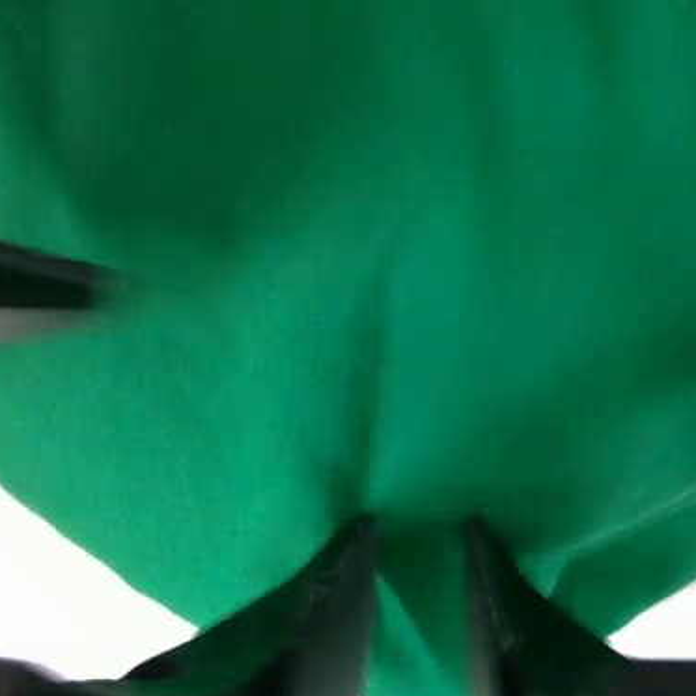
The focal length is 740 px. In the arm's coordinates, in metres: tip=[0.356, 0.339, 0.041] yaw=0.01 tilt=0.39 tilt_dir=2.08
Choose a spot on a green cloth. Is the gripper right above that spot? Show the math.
Green cloth: pixel (598, 275)
Spot straight below the gripper: (418, 535)
Error right in the image ≈ 0.031 m
Error up in the image ≈ 0.060 m
Image right, in the arm's axes = (cos(yaw), sin(yaw)) = (cos(0.01), sin(0.01)) = (1.000, 0.010)
Image up, in the arm's axes = (-sin(yaw), cos(yaw)) = (-0.010, 1.000)
Move = error right × image right + error up × image up = 0.031 × (1.000, 0.010) + 0.060 × (-0.010, 1.000) = (0.030, 0.060) m
Goal = tip + move = (0.356, 0.339) + (0.030, 0.060) = (0.386, 0.399) m
Distance to move = √(0.030² + 0.060²) = 0.067 m
Lined up (within 0.02 m)? 0.067 ≥ 0.02, so no
